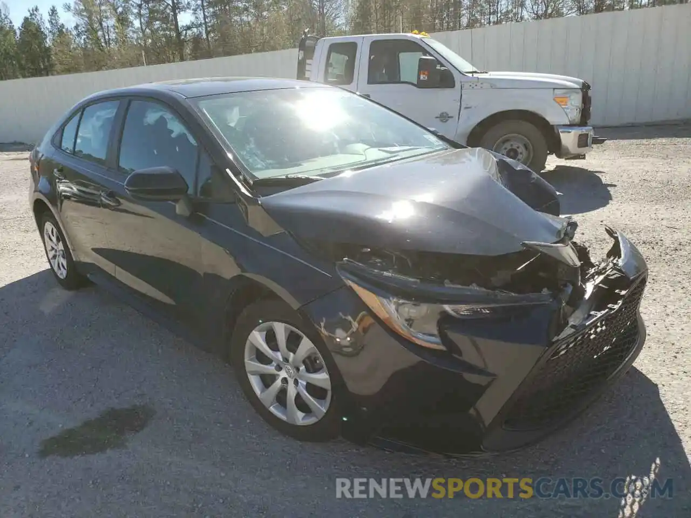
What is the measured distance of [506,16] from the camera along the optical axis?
28312 millimetres

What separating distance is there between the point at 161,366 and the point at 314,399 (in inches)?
54.5

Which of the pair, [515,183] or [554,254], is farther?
[515,183]

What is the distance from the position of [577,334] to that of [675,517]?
0.77m

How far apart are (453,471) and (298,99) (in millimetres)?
2357

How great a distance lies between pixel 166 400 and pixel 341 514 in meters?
1.31

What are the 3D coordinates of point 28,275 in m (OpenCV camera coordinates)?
(-2.99, 0.16, 5.13)

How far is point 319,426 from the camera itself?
2.43 metres

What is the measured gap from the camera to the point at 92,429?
9.21 ft

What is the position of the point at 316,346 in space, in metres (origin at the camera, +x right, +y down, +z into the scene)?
(-0.12, 0.37, 2.29)

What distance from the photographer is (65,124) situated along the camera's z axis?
4383 millimetres

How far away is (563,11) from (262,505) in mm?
29456

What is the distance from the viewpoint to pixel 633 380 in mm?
2887

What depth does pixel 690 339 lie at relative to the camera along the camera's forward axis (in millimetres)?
3242

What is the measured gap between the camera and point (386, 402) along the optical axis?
2.12 metres

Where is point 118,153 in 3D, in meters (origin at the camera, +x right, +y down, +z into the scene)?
(-1.47, -0.68, 3.51)

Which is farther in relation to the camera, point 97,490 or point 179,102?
point 179,102

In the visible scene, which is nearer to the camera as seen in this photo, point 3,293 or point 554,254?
point 554,254

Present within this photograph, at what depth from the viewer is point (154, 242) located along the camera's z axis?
3119mm

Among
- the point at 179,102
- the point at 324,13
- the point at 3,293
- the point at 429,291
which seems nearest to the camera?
the point at 429,291

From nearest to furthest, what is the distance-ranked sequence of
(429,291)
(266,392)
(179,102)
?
(429,291)
(266,392)
(179,102)

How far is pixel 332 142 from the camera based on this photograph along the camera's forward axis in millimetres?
3213

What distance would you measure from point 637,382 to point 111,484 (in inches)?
104
